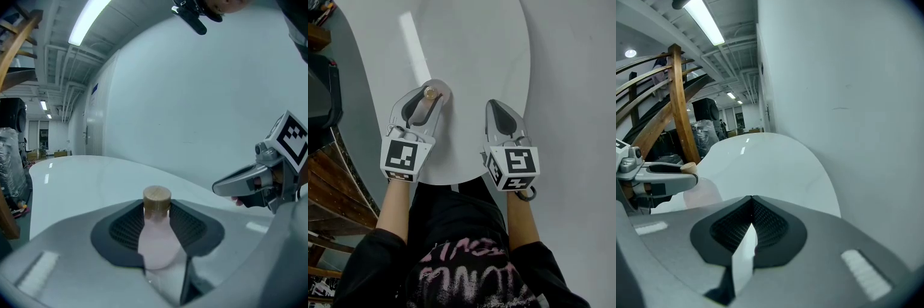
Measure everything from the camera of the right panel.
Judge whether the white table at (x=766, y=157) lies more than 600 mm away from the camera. No.
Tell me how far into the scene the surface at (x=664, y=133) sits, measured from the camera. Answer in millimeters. 957
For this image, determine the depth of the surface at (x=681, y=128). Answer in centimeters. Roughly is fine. 87
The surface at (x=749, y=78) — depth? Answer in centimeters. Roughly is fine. 218
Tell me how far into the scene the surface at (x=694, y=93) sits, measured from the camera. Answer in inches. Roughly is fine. 46
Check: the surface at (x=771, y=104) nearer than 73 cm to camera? No.
